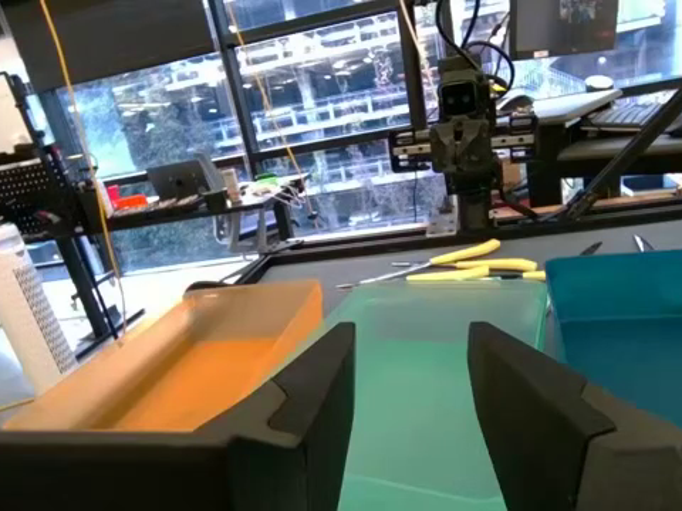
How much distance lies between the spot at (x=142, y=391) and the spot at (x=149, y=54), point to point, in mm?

Looks like 3280 mm.

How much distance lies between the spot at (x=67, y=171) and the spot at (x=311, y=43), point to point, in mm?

Looks like 1759 mm.

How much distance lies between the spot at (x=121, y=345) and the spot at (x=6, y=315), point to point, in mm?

Looks like 1694 mm.

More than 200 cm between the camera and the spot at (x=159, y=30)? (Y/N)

Y

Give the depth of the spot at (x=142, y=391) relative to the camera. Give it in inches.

Close to 19.2 in.

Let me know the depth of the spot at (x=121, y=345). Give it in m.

It's 0.482 m away.

